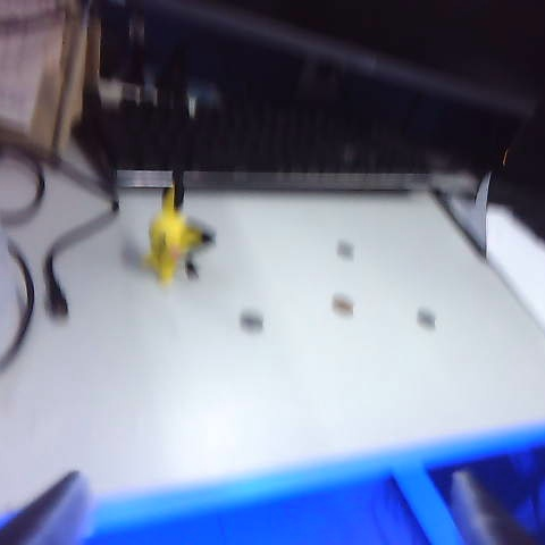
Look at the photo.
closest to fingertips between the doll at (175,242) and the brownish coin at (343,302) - The doll
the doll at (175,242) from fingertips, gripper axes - 9.7 cm to the left, then 8.4 cm down, then 27.6 cm forward
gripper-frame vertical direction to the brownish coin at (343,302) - Down
